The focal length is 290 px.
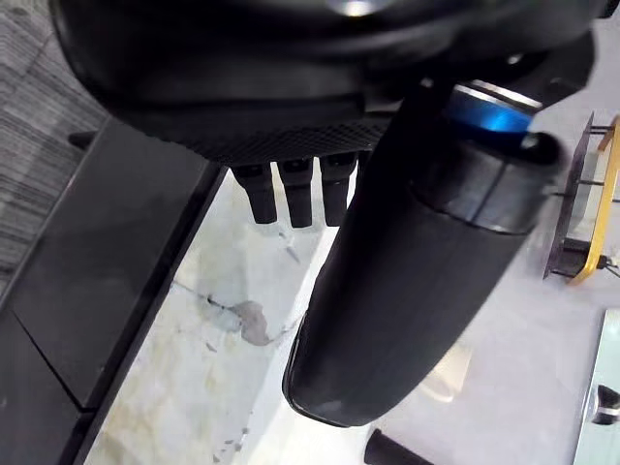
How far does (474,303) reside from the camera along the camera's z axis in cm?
6.4

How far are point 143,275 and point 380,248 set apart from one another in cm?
29.3

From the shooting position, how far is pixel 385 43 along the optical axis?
0.157 feet

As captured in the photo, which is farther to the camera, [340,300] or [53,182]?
[53,182]

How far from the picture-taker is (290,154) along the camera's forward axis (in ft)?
0.278

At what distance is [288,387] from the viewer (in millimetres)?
95

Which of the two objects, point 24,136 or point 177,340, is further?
point 24,136

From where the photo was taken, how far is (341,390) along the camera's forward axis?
3.16 inches

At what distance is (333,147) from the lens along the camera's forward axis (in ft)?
0.280

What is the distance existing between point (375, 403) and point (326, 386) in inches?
0.59

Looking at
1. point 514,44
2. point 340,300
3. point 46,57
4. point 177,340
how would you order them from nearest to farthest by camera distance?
point 514,44, point 340,300, point 177,340, point 46,57

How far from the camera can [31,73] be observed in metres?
0.656

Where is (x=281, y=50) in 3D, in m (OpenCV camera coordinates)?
(-0.007, -0.031, 0.047)

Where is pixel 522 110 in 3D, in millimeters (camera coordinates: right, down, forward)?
(34, -23, 50)

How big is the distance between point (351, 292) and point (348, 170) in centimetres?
7.5

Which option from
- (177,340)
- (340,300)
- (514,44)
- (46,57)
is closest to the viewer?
(514,44)

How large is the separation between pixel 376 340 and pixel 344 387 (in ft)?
0.063

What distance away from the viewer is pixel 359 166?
127 mm

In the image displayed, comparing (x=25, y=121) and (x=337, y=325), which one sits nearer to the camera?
(x=337, y=325)

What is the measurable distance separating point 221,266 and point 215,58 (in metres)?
0.218

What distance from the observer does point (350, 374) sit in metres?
0.077

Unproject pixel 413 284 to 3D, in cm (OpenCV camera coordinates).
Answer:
(1.8, 0.8, 6.1)

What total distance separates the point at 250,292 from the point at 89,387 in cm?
16.7
